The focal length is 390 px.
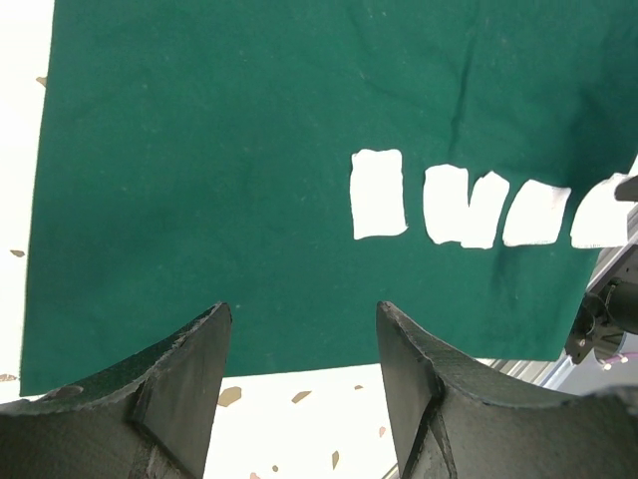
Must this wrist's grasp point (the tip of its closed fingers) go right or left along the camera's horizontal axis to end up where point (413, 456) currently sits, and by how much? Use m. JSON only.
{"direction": "right", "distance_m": 0.030}

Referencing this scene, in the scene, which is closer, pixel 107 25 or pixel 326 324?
pixel 107 25

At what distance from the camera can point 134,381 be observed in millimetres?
78

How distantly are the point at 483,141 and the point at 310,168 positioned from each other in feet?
0.615

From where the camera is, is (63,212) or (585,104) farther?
(585,104)

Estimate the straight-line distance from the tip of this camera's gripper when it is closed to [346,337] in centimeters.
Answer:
17.9

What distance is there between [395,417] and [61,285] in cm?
19.7

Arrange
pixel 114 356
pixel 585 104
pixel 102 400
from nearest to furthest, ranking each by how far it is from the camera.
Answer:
pixel 102 400
pixel 114 356
pixel 585 104

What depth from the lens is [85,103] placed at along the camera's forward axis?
20.8cm

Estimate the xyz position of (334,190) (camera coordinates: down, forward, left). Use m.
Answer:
(-0.040, 0.293, -0.007)

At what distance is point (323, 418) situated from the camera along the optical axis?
320mm

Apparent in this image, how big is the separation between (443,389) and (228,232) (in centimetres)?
20.6

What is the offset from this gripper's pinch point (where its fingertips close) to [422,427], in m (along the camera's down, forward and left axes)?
(0.017, -0.062, -0.030)

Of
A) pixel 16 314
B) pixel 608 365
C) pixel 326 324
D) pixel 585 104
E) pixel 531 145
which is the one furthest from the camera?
pixel 608 365

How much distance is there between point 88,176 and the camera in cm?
21.3

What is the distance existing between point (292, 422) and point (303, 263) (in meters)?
0.127

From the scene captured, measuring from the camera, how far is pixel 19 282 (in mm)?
205

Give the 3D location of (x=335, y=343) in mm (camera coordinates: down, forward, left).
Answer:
(81, 313, -8)

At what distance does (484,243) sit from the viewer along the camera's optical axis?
1.267 feet

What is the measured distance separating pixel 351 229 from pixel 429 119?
11.8cm

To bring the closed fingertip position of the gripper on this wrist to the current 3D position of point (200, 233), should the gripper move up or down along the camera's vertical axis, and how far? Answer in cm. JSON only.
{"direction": "up", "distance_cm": 3.1}

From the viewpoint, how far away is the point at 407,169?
0.324m

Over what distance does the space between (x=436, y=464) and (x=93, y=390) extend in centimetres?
6.8

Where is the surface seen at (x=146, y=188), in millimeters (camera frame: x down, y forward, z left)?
(-32, 229, 106)

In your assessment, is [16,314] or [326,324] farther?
[326,324]

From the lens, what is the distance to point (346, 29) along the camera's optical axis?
11.02 inches

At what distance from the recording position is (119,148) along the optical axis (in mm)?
219
